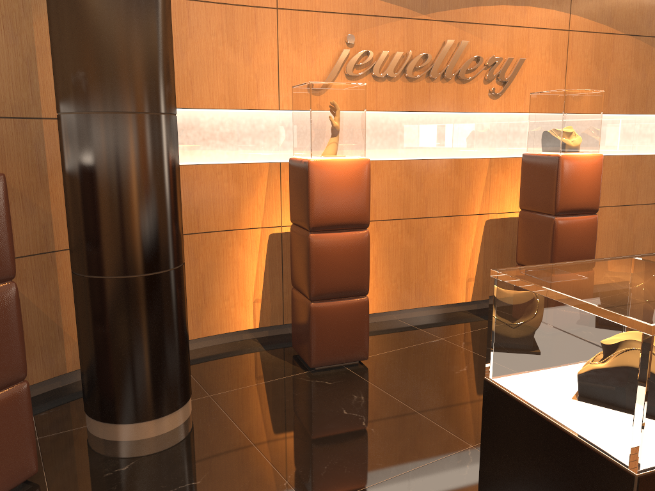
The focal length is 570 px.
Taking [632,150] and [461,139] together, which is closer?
[461,139]

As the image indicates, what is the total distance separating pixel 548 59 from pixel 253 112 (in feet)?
9.25

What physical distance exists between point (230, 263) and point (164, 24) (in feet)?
6.55

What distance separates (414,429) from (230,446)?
3.40 feet

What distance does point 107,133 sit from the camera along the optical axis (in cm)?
282

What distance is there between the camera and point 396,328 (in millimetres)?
4954

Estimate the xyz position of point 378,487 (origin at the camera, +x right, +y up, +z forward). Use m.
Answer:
(0.24, -1.16, 2.71)

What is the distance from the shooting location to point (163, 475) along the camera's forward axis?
2811 millimetres

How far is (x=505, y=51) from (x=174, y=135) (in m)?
3.29

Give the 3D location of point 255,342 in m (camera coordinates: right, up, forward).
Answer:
(-0.59, -0.79, 4.63)

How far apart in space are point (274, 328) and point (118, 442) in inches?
72.4

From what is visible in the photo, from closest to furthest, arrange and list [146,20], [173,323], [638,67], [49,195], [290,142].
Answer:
[146,20], [173,323], [49,195], [290,142], [638,67]

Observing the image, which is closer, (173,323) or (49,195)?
(173,323)

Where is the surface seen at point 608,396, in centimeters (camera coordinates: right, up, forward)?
(70, -38, 142)

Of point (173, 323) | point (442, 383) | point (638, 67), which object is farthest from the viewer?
point (638, 67)

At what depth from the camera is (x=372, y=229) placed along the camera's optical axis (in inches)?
192

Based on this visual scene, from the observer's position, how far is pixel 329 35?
445 centimetres

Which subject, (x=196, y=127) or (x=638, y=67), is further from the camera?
(x=638, y=67)

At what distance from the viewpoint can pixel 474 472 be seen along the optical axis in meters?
2.83

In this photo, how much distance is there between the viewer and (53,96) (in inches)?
138

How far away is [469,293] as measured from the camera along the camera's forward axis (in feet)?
17.6

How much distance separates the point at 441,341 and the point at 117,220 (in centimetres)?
279

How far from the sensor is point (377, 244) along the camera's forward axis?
4926 millimetres
